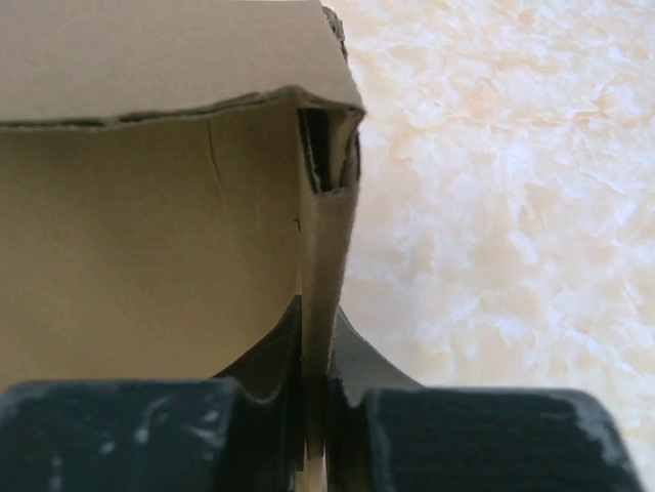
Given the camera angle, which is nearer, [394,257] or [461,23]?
[394,257]

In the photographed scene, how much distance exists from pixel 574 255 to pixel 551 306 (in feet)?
0.141

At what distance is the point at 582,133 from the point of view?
0.306 metres

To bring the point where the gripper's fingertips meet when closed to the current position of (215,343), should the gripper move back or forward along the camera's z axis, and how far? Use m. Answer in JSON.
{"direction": "forward", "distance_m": 0.047}

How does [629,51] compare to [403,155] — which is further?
[629,51]

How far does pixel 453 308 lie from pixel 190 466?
241 mm

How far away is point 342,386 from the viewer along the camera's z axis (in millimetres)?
72

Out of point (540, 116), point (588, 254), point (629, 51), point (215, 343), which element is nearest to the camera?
point (215, 343)

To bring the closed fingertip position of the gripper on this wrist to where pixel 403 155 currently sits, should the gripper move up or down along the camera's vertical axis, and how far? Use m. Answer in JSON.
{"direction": "up", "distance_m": 0.087}

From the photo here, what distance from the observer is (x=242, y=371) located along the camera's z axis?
80 millimetres

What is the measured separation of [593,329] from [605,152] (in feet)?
0.460

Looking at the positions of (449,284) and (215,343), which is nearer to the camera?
(215,343)

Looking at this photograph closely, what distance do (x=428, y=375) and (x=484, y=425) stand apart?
220mm

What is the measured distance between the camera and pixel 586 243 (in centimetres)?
27.7

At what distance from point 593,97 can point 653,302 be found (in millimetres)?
166

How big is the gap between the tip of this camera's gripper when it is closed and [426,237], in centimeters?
13.8

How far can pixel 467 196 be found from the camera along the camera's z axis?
0.278 m

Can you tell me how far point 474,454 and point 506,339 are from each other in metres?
0.244

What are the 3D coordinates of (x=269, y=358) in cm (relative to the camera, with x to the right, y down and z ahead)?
(-1.3, 2.4, 8.9)

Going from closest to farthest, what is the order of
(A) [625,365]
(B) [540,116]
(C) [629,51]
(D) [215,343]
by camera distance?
1. (D) [215,343]
2. (A) [625,365]
3. (B) [540,116]
4. (C) [629,51]

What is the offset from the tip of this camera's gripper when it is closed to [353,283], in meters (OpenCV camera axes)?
(0.020, 0.001, 0.102)

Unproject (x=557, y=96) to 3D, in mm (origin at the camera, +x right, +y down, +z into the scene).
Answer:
(183, -121, 316)

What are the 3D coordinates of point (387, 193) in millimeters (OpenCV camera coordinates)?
(41, -38, 273)

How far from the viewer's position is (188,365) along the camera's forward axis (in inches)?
7.85

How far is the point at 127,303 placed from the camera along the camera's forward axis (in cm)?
18.6

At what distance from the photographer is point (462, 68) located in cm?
31.4

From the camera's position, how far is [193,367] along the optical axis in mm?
200
